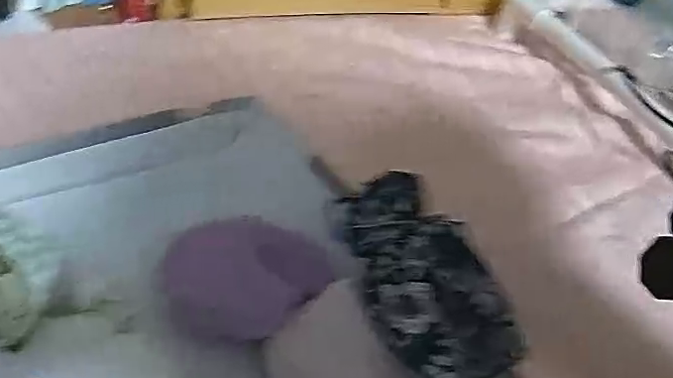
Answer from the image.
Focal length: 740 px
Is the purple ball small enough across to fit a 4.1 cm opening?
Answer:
no
